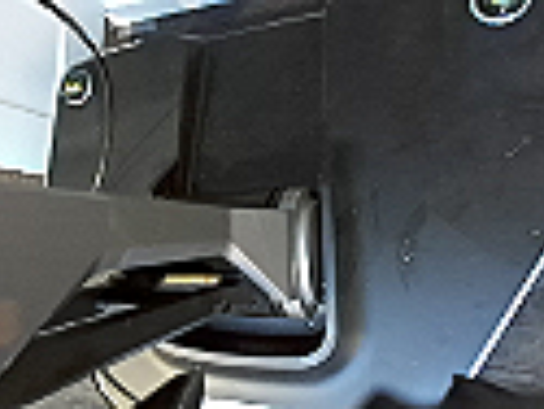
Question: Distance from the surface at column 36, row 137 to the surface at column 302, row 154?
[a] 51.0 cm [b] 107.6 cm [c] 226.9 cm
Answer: [a]

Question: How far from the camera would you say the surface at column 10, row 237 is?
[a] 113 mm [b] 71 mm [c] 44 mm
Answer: [a]

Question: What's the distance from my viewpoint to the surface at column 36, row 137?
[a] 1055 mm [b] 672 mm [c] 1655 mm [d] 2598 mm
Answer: [b]

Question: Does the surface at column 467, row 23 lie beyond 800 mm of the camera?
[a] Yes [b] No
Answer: [b]

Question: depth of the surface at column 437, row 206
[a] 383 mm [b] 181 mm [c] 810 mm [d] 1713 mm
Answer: [a]

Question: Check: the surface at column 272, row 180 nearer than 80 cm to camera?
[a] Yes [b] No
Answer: [a]

